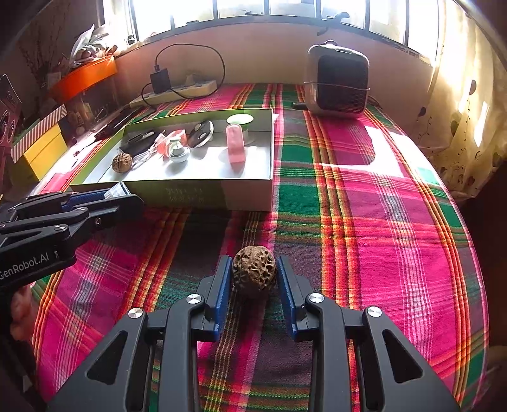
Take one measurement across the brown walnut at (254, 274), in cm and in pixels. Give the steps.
Real span ≈ 3.2 cm
Edge pixels: (254, 245), (254, 298)
Span in pixels = 298 − 245 = 53 px
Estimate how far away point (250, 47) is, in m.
0.39
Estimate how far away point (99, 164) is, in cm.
21.1
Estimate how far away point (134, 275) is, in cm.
13.1
